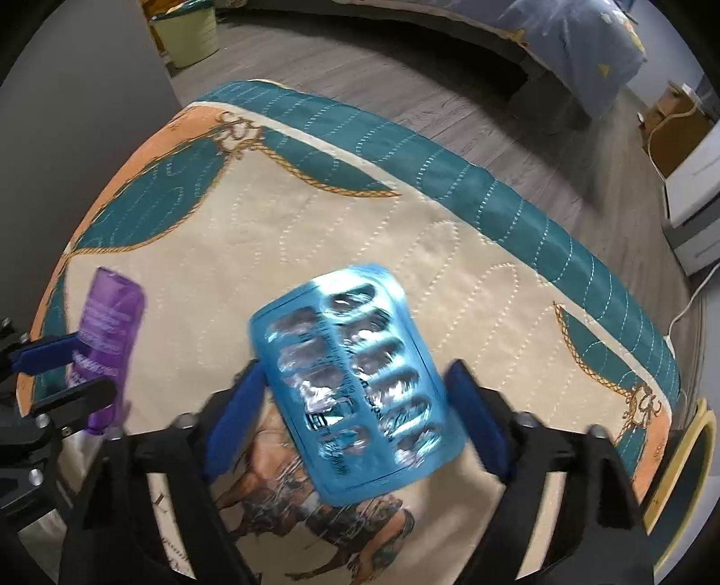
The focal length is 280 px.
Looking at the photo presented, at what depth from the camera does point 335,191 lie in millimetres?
134

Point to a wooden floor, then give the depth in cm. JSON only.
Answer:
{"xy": [405, 90], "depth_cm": 51.6}

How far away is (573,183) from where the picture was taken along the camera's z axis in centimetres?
46.0

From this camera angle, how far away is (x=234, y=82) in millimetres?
178

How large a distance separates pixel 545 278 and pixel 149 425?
220 millimetres

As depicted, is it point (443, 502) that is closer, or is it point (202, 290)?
point (443, 502)

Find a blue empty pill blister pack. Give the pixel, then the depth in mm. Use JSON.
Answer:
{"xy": [355, 383], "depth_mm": 106}

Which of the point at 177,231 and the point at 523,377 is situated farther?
the point at 177,231

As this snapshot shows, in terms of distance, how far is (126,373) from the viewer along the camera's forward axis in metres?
0.109

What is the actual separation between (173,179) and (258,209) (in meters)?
0.076

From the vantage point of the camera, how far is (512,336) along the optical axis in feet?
0.381

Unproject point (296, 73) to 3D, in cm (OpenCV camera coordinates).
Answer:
(-15.7, -57.6, 53.9)

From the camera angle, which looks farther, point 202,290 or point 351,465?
point 202,290

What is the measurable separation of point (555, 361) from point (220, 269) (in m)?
0.177

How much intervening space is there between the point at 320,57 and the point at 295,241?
2.588ft

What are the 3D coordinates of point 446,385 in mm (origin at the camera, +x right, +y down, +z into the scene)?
(38, 38, 107)

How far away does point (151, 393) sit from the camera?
0.108m

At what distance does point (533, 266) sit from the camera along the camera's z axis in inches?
4.73

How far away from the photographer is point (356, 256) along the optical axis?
12.8cm
